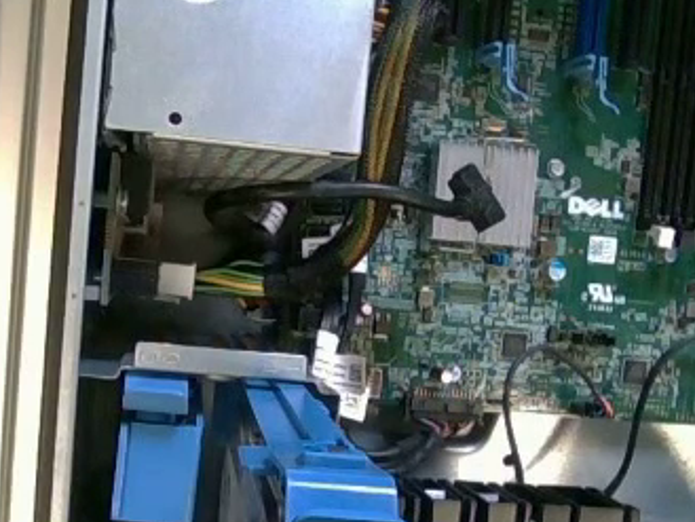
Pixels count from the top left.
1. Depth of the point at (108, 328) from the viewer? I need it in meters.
That's 0.23 meters.
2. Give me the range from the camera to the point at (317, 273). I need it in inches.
Depth: 11 inches.
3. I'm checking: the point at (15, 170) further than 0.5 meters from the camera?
No.
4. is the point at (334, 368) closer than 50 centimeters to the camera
Yes.
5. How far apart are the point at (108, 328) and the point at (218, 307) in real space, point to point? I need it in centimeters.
approx 7 centimeters
